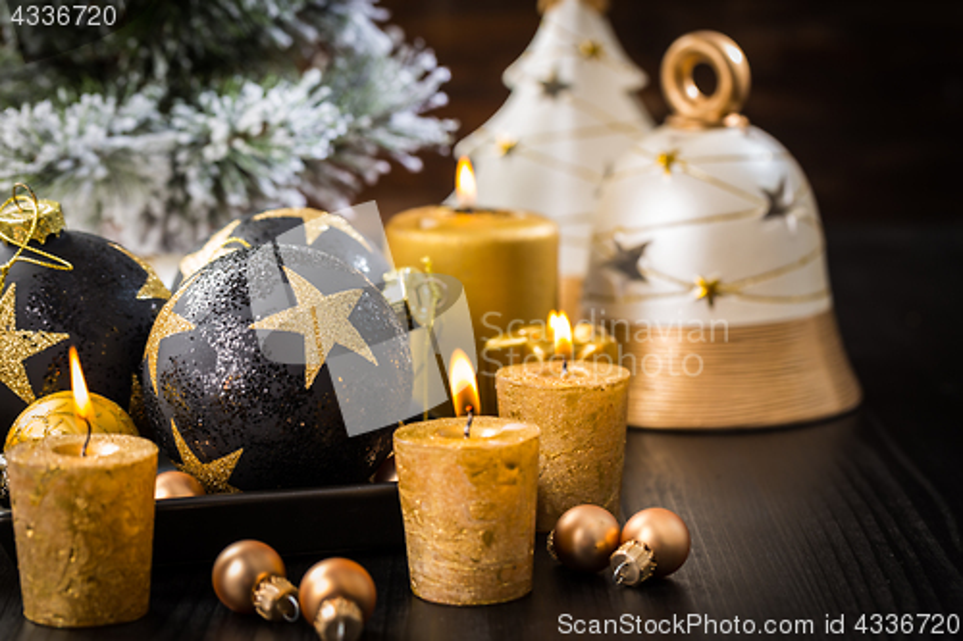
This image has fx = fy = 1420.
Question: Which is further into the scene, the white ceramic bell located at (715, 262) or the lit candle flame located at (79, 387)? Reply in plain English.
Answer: Of the white ceramic bell located at (715, 262) and the lit candle flame located at (79, 387), the more distant from the viewpoint is the white ceramic bell.

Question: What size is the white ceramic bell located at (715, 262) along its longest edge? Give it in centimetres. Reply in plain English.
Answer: Tip to tip, the white ceramic bell located at (715, 262) measures about 15.0 cm.

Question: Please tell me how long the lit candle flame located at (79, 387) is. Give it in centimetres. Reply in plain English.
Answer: The physical length of the lit candle flame located at (79, 387) comes to roughly 2.1 cm.

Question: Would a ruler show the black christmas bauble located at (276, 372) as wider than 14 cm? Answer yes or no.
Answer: No

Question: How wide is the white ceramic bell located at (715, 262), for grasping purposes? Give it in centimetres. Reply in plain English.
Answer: From the image, the width of the white ceramic bell located at (715, 262) is estimated at 9.3 cm.

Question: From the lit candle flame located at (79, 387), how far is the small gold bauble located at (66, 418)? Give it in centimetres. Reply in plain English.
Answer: As the crow flies, the lit candle flame located at (79, 387) to the small gold bauble located at (66, 418) is 1.5 cm.

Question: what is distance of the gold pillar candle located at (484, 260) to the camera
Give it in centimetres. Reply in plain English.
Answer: The gold pillar candle located at (484, 260) appears at a camera distance of 52.8 cm.

